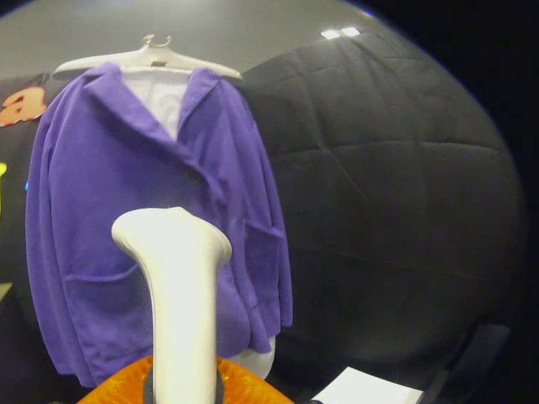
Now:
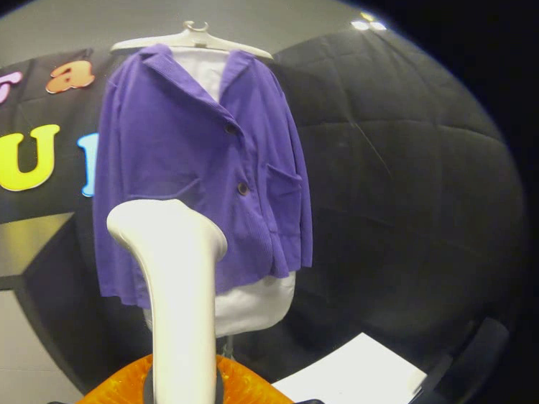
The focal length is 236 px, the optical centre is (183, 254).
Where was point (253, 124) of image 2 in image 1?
[220, 165]
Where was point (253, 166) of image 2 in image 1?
[222, 223]
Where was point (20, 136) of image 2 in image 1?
out of view
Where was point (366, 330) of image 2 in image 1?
[351, 363]
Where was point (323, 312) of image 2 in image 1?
[303, 353]
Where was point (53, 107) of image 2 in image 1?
[1, 142]
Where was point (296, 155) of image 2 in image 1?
[271, 202]
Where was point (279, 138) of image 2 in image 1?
[251, 181]
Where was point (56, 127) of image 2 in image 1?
[3, 167]
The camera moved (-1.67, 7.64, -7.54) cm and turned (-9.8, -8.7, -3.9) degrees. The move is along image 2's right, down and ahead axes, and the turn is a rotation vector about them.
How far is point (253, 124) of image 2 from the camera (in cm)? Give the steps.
In image 1: (220, 165)
Lens distortion: too large to triangulate
Depth by eye ≈ 34.6 cm
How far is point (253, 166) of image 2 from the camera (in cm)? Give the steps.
In image 1: (222, 223)
Lens distortion: too large to triangulate
Depth by eye ≈ 36.5 cm
